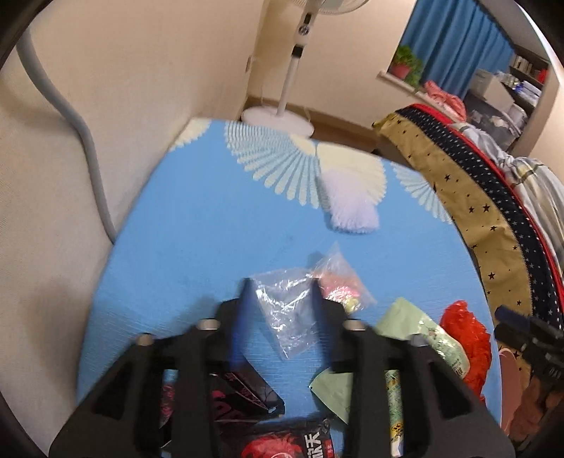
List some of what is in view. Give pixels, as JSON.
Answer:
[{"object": "clear plastic bag", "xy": [289, 317]}]

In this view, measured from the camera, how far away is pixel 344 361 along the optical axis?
0.064m

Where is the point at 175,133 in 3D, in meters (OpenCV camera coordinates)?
(-0.146, -0.132, 0.250)

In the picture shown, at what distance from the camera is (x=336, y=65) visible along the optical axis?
3.160 feet

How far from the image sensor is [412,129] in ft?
2.318

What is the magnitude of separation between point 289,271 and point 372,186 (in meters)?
0.204

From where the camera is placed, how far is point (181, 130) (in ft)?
0.881

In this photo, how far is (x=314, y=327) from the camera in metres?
0.153

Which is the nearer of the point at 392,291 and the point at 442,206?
the point at 392,291

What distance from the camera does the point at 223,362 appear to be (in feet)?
0.216

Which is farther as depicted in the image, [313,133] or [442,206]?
[313,133]

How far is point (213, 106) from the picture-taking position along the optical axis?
1.401ft

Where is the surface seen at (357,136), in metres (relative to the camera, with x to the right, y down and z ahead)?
(0.501, -0.626, 1.302)

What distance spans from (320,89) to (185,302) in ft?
4.431

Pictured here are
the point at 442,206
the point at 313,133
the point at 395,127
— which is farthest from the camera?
the point at 313,133

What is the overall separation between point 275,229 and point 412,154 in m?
0.774

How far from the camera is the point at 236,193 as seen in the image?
8.56 inches

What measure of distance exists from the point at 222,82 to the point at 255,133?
0.290 meters
